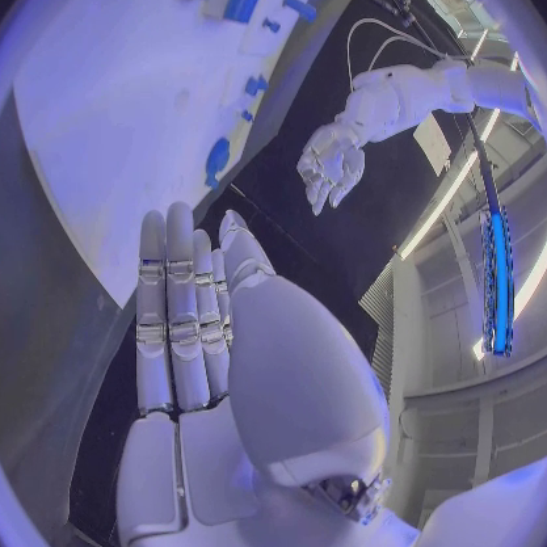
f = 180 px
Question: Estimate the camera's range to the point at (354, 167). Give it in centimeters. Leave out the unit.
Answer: 26.8

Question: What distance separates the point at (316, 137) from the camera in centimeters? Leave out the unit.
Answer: 27.3

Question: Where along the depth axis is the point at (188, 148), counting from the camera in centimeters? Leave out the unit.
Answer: 18.2

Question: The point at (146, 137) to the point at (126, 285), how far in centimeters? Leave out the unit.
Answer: 16.0

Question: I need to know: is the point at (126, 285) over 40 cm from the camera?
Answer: No.

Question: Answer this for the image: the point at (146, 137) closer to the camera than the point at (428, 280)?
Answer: Yes.

